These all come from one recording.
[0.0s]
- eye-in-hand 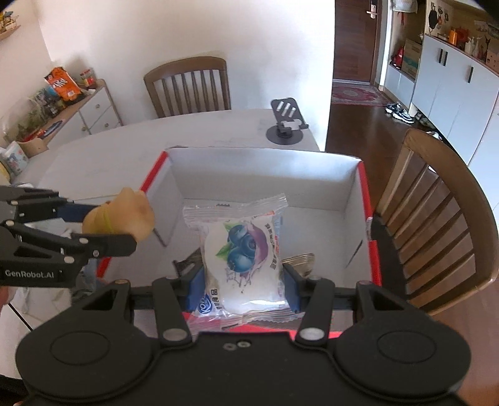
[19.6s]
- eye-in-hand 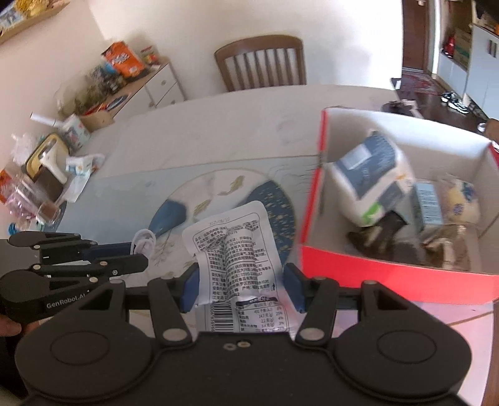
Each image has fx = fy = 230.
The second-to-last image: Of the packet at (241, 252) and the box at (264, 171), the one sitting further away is the box.
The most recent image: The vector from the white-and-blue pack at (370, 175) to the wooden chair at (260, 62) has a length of 1126mm.
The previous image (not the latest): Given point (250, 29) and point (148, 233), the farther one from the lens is point (250, 29).
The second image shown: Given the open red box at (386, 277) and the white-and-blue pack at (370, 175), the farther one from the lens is the white-and-blue pack.
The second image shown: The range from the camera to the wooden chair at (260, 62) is 1050mm.
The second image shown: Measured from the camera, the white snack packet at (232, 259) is 147mm away.
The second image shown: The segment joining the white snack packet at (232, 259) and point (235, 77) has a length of 1253mm.
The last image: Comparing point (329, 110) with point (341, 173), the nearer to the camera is point (341, 173).
